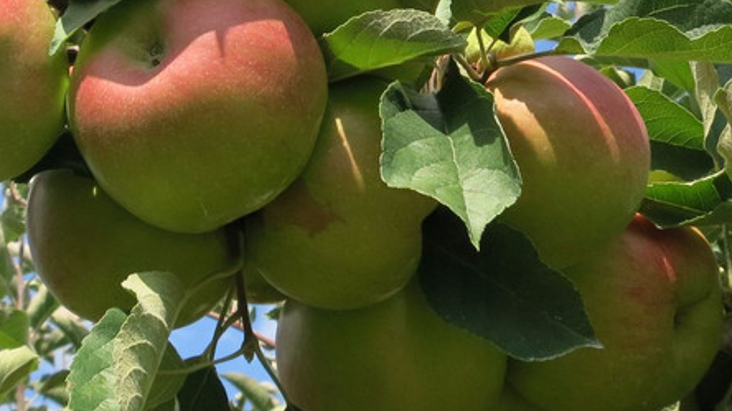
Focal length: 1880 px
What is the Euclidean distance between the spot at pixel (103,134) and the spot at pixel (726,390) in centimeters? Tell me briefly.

Around 25.9 cm.

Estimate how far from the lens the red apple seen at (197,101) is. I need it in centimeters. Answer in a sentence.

The depth is 52.6 cm.

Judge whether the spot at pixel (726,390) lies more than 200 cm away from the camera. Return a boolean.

false

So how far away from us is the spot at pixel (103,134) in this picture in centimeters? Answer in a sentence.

I'd estimate 53.9 cm.

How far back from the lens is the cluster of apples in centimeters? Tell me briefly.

Around 53.6 cm.

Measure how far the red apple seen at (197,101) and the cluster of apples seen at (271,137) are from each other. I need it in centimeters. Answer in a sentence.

It's about 2.5 cm.

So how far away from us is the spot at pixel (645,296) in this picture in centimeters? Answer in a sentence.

It's about 60.6 cm away.

